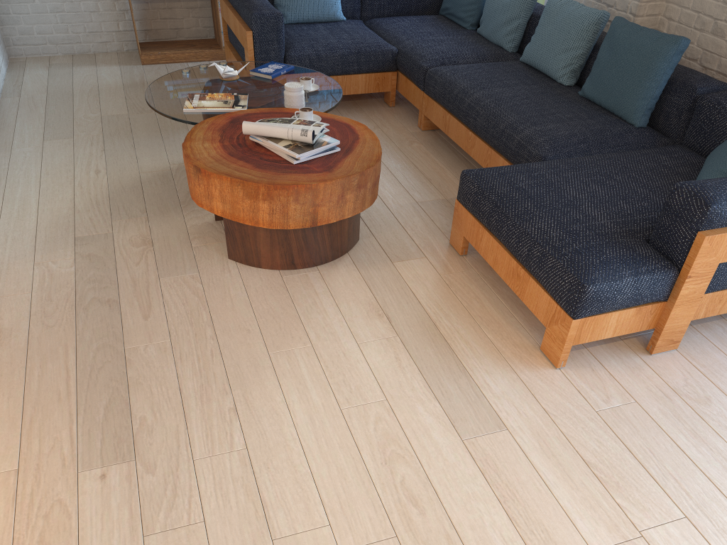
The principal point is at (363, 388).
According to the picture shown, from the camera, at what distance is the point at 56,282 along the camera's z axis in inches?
107

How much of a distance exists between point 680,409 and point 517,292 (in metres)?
0.77

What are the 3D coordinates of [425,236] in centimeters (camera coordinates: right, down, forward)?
(31, -76, 313)

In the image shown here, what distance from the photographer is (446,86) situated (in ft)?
12.2

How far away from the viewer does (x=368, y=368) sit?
2376 millimetres

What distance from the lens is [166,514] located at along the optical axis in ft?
6.10

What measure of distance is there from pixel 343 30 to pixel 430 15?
0.84 m

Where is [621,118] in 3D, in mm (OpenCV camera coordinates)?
(1350, -1408, 3239)

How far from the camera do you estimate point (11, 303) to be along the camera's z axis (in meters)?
2.60

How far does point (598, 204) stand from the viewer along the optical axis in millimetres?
2523

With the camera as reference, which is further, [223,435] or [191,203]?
[191,203]

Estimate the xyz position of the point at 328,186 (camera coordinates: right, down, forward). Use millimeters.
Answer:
(-146, -835, 2564)

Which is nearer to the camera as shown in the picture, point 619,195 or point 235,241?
point 619,195

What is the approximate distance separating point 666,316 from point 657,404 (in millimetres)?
352

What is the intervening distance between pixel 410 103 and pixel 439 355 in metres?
2.88

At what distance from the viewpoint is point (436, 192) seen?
350 centimetres

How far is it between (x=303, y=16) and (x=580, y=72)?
2066 mm

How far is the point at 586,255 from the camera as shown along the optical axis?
88.8 inches

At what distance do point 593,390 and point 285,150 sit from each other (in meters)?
1.61

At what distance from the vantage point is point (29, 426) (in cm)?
210

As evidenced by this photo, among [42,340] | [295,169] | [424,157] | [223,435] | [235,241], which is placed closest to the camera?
[223,435]

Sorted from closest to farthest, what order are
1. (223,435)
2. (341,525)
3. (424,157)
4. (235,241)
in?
(341,525), (223,435), (235,241), (424,157)

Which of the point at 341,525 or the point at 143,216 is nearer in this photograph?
the point at 341,525
